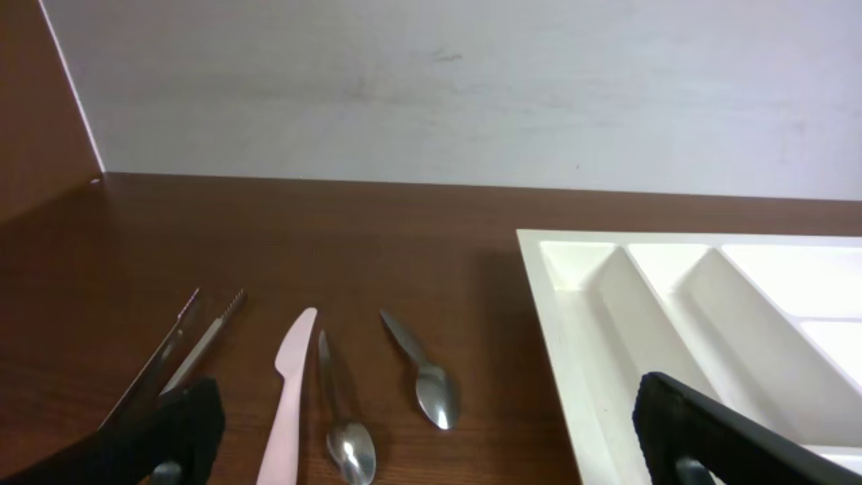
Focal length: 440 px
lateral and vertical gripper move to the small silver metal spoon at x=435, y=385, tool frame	Right 0.2 centimetres, down 13.9 centimetres.
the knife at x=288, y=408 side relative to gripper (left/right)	Left.
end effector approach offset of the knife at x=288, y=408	14.2 centimetres.
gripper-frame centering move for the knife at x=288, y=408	Left 9.6 centimetres, down 15.6 centimetres.
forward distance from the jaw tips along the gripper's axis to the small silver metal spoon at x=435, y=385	14.7 centimetres.
